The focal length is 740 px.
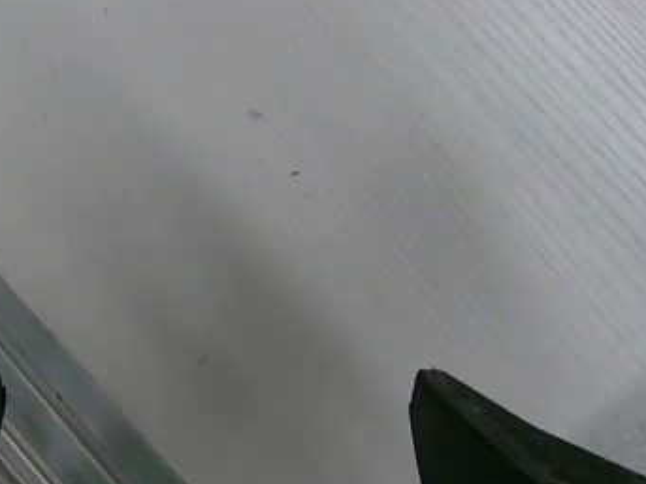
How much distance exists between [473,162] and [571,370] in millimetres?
88

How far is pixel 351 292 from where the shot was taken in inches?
11.84

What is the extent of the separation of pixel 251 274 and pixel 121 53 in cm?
10.5

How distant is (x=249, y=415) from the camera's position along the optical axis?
0.311 metres

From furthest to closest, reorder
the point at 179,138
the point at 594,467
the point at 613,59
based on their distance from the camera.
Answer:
1. the point at 179,138
2. the point at 613,59
3. the point at 594,467

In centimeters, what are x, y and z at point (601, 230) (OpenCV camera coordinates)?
(10.2, -0.4, 28.7)

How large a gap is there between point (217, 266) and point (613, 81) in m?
0.162

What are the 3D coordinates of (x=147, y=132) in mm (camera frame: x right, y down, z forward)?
(-72, -45, 303)

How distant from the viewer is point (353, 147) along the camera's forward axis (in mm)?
295

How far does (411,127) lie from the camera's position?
29.1 centimetres

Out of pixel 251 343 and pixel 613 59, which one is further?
pixel 251 343

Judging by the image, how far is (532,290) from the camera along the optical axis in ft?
0.959

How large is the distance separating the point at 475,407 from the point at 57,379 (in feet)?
0.825

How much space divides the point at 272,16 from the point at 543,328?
0.159 meters

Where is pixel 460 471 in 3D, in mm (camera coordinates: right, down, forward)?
(22, 37, 119)

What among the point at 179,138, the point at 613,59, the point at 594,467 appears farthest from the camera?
the point at 179,138

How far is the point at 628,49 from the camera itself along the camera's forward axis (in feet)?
0.919

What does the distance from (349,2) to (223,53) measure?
5.2cm

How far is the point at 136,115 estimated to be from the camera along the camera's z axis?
0.994ft

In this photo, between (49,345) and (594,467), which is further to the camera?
(49,345)

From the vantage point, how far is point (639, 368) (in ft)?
0.953

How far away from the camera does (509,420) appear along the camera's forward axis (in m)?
0.114
